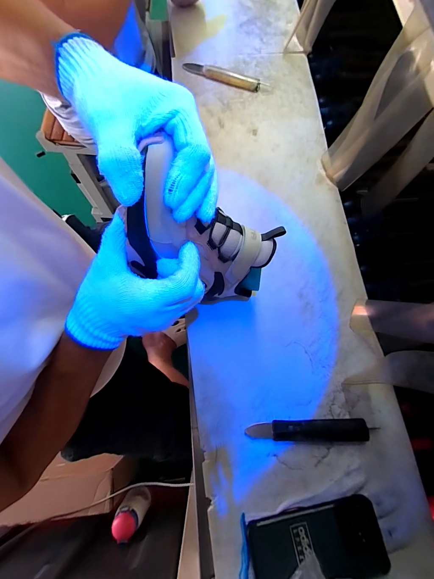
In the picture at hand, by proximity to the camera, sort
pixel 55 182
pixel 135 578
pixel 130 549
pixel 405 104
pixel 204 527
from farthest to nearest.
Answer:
pixel 55 182 > pixel 130 549 > pixel 135 578 > pixel 204 527 > pixel 405 104

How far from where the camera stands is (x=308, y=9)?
54.3 centimetres

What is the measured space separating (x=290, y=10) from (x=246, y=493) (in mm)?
972

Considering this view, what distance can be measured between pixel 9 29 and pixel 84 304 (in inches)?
9.73

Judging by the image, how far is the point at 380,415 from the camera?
374mm

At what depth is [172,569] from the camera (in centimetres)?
53.9

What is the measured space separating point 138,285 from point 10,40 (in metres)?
0.24

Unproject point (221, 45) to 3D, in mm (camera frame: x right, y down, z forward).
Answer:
(9, -530, 563)

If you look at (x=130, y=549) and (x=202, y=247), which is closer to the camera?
(x=202, y=247)

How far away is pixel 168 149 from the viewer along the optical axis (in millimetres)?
220

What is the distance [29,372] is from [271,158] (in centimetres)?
50.2

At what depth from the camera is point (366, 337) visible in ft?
1.33

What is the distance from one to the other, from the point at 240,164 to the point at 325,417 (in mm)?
453

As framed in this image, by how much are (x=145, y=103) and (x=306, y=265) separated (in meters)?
0.33

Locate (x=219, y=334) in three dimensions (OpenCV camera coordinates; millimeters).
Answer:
(4, 70, 405)

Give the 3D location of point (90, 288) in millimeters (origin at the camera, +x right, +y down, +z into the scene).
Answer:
(-127, -1, 259)

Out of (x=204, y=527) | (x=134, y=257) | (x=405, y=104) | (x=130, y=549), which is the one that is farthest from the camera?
(x=130, y=549)

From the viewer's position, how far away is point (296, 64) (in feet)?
1.82

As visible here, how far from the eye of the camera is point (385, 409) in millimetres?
378

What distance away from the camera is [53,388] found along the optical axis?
29.1cm

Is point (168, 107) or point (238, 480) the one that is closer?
point (168, 107)

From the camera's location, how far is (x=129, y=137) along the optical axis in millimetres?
197

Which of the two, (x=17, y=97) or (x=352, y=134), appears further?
(x=17, y=97)
